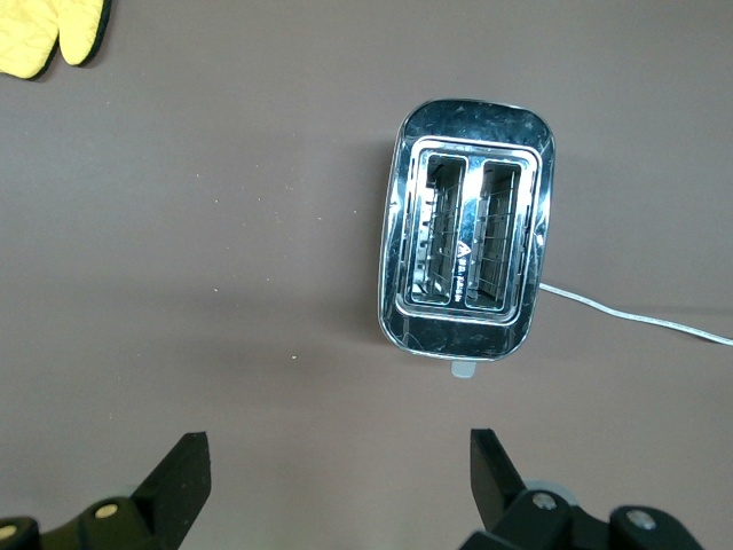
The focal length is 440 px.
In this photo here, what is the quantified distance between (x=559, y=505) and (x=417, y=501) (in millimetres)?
598

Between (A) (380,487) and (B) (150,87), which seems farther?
(A) (380,487)

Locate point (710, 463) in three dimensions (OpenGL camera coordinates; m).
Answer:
(0.481, -0.263, -0.619)

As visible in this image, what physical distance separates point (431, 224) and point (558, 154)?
0.23 m

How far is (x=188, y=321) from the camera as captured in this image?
61.6 cm

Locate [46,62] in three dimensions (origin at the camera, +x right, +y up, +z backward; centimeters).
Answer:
(-42.4, 28.2, -57.7)

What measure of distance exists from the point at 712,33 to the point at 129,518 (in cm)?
77.0

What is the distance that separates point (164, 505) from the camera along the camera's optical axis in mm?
117

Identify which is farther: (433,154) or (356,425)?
(356,425)

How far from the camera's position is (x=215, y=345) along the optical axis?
0.62 metres

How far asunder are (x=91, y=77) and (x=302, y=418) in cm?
54.4

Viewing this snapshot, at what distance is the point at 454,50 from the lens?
573mm

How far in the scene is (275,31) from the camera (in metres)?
0.57

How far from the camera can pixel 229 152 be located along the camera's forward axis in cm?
59.2

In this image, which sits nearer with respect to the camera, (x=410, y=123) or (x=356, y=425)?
(x=410, y=123)

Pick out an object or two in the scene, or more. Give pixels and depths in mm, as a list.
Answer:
- toaster (467, 258): 424 mm

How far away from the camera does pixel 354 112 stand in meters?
0.58

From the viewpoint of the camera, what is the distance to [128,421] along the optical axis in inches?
24.92
